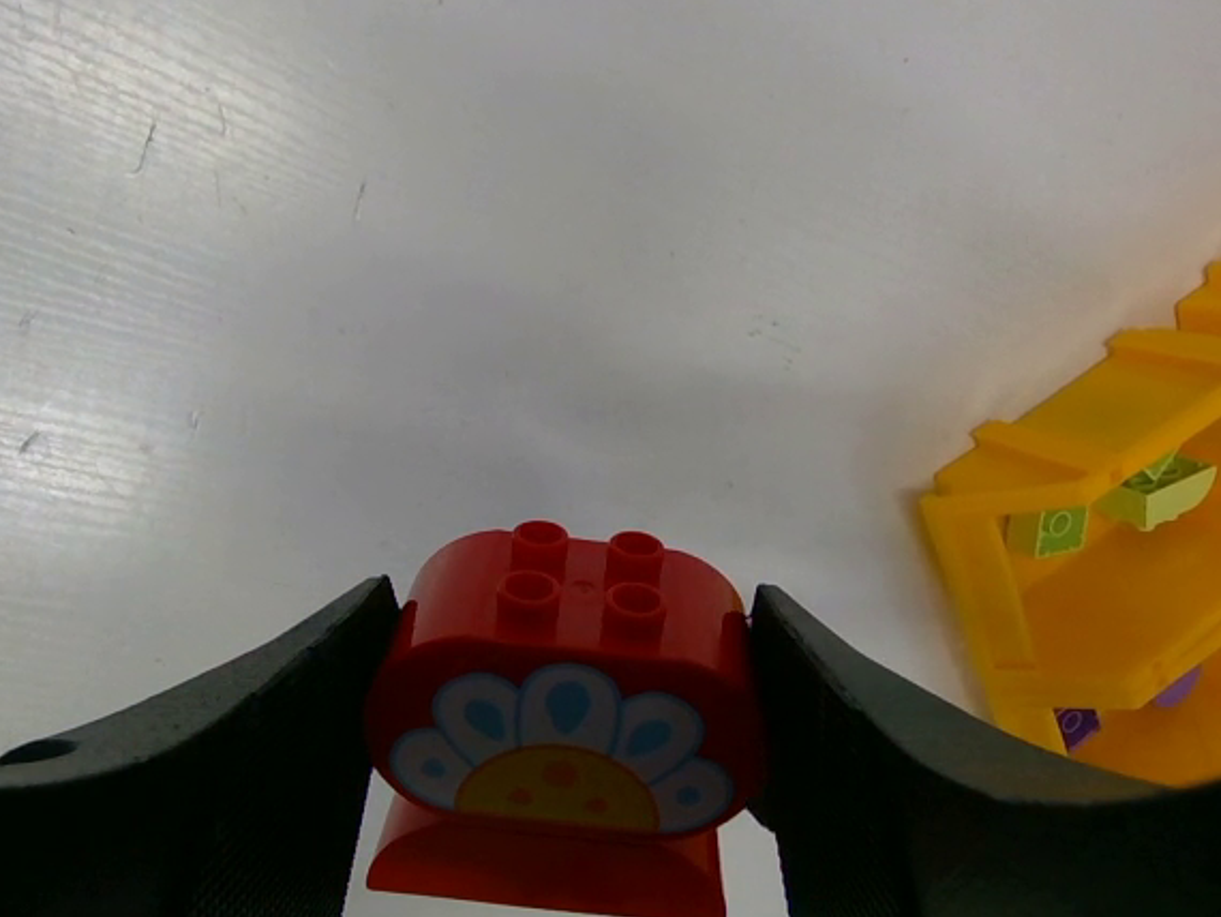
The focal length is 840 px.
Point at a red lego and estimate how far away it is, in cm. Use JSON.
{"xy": [562, 714], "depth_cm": 11.9}
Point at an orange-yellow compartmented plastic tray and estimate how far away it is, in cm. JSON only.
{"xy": [1091, 622], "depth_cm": 41.6}
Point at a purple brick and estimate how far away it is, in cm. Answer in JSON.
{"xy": [1076, 725], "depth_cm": 46.4}
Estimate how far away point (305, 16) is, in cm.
26.0
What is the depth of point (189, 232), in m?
0.267
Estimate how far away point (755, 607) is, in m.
0.144
